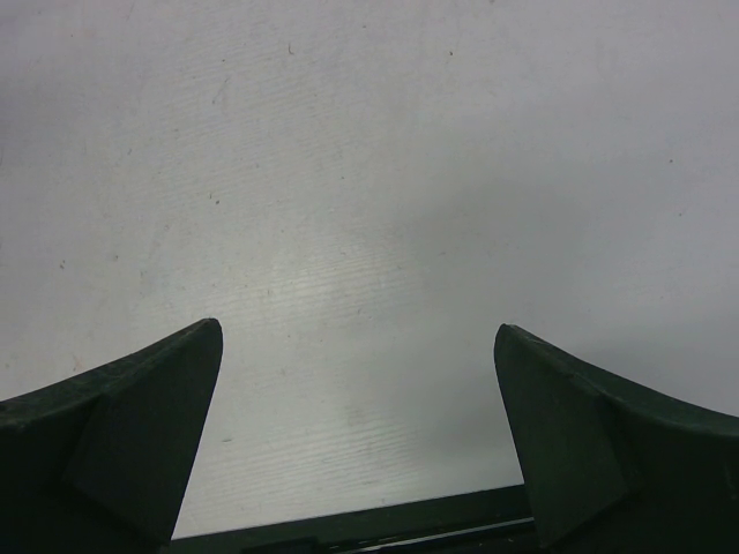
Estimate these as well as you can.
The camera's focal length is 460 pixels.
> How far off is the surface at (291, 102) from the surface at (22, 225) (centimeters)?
around 21.6 cm
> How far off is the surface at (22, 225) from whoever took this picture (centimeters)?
around 32.6 cm
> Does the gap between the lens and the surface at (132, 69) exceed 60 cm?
no
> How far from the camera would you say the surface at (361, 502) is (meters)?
around 0.281 m
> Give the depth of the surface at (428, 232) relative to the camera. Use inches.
around 11.5 in
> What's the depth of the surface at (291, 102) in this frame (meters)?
around 0.312 m
